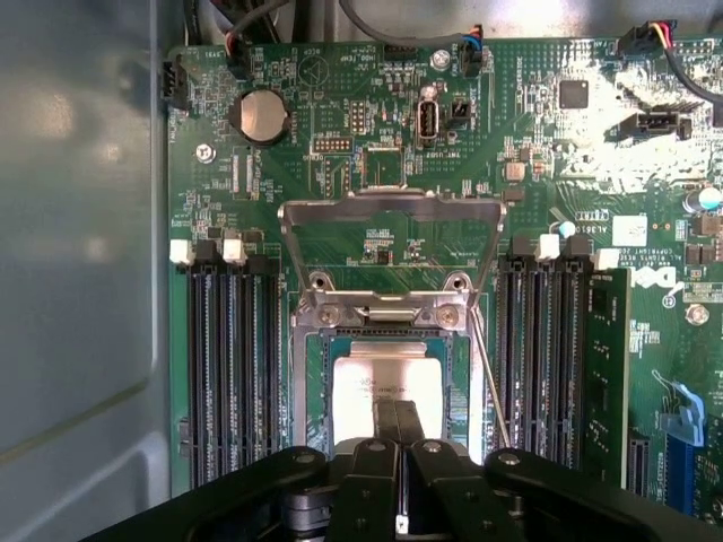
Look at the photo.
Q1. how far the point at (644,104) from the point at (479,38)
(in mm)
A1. 72 mm or so.

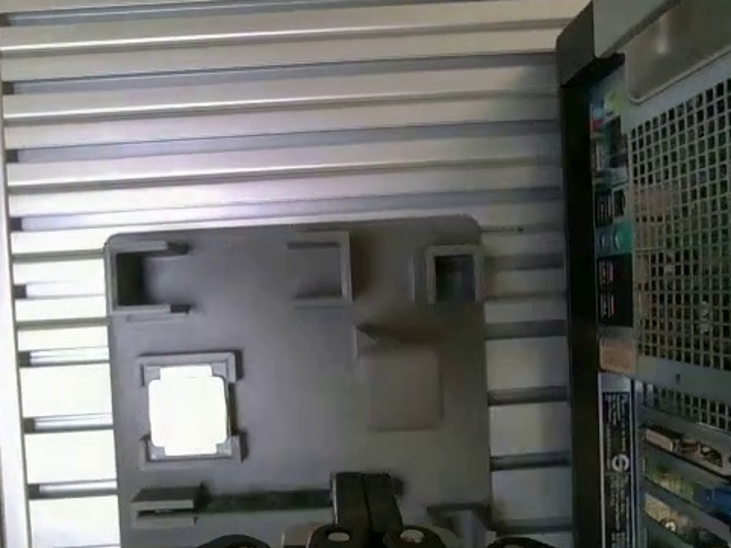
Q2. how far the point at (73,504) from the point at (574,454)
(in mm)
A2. 291 mm or so.

